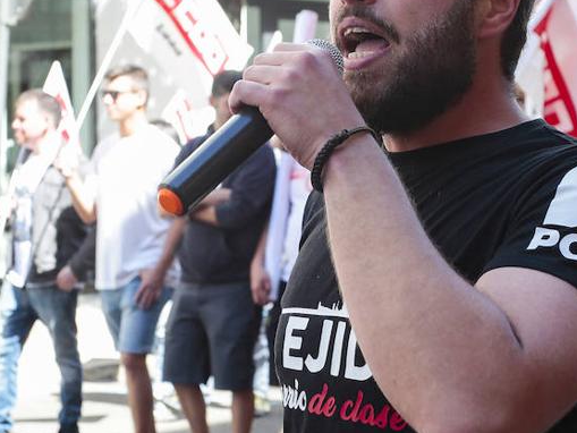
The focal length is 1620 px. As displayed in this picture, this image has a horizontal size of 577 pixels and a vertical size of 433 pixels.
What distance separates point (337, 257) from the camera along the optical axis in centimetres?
183

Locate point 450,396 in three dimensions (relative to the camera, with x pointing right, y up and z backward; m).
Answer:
(0.17, -0.19, -1.73)

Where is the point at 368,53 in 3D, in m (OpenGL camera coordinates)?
(0.10, 0.20, -2.02)

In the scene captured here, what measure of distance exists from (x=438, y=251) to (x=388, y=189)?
0.09 metres

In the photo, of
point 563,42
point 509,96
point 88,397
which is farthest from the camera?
point 88,397

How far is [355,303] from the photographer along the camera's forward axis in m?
1.80

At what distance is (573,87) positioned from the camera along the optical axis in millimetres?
7895

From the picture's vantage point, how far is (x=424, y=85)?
2.03 metres

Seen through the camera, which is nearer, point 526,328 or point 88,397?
point 526,328

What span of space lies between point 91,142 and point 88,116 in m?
0.26

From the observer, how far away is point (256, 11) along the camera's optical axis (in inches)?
713

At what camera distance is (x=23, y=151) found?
981 cm

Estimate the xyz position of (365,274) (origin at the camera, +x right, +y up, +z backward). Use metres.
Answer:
(0.09, -0.06, -1.79)

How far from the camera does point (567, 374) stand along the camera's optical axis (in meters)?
1.80

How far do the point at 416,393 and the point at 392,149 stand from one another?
1.73ft

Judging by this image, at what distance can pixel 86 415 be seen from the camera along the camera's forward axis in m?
9.81

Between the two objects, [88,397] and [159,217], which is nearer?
[159,217]

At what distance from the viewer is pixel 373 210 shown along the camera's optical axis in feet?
5.94

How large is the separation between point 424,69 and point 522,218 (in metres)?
0.23

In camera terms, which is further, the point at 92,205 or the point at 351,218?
the point at 92,205

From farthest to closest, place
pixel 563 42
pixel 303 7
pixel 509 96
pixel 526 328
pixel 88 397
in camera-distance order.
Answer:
pixel 303 7 → pixel 88 397 → pixel 563 42 → pixel 509 96 → pixel 526 328

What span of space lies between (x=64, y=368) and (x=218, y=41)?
3.02 m

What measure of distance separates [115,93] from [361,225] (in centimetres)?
686
